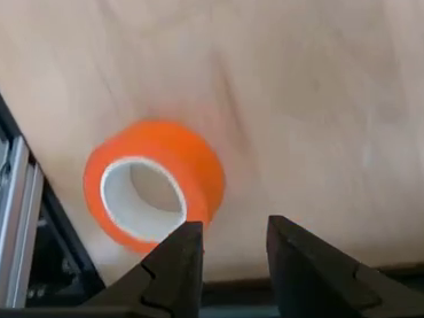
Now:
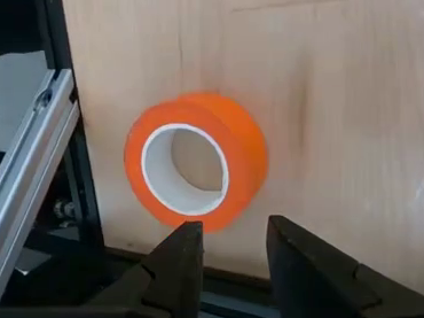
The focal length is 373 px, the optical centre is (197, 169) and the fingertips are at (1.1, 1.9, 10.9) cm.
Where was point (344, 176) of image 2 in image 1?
[295, 160]
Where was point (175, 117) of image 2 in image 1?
[118, 153]
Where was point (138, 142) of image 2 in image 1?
[94, 186]
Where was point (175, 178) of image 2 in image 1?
[146, 209]
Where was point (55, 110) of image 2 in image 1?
[17, 178]
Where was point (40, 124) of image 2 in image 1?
[7, 196]
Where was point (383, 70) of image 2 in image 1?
[289, 49]
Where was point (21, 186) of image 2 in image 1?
[5, 253]
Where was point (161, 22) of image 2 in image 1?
[80, 62]
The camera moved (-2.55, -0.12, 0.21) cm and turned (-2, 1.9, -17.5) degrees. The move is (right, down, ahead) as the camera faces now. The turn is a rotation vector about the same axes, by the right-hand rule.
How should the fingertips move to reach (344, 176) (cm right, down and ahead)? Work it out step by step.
Same point in image 1: (295, 160)
Lens distortion: small
Corrected for the turn = (295, 160) rotated by (2, -1.9, 17.5) degrees = (282, 175)
Parallax in x = 282 - 344 = -62 px
Pixels from centre = 282 - 197 = 85 px
Depth = (focal length · move right - pixels from centre · move ahead) / parallax = (373 · (-2.55) - 85 · 0.21) / (-62) = (-951.15 - 17.85) / (-62) = -969 / (-62) = 15.6 cm
Right of the camera = (x - centre x) · depth / focal length = (344 - 197) · 15.6 / 373 = 6.1 cm
Down from the camera = (y - centre y) · depth / focal length = (176 - 169) · 15.6 / 373 = 0.3 cm
From the fingertips = (right, down, depth) - fingertips = (6.1, 0.3, 15.6) - (1.1, 1.9, 10.9) = (5.0, -1.6, 4.7) cm
Would closing now pinch that exact spot? no
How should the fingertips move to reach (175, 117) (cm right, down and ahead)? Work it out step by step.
Same point in image 1: (118, 153)
Lens distortion: small
Corrected for the turn = (118, 153) rotated by (2, -1.9, 17.5) degrees = (115, 115)
Parallax in x = 115 - 175 = -60 px
Pixels from centre = 115 - 197 = -82 px
Depth = (focal length · move right - pixels from centre · move ahead) / parallax = (373 · (-2.55) - (-82) · 0.21) / (-60) = (-951.15 - (-17.22)) / (-60) = -933.93 / (-60) = 15.6 cm
Right of the camera = (x - centre x) · depth / focal length = (175 - 197) · 15.6 / 373 = -0.9 cm
Down from the camera = (y - centre y) · depth / focal length = (117 - 169) · 15.6 / 373 = -2.2 cm
From the fingertips = (right, down, depth) - fingertips = (-0.9, -2.2, 15.6) - (1.1, 1.9, 10.9) = (-2.0, -4.1, 4.7) cm
Would closing now pinch that exact spot? no
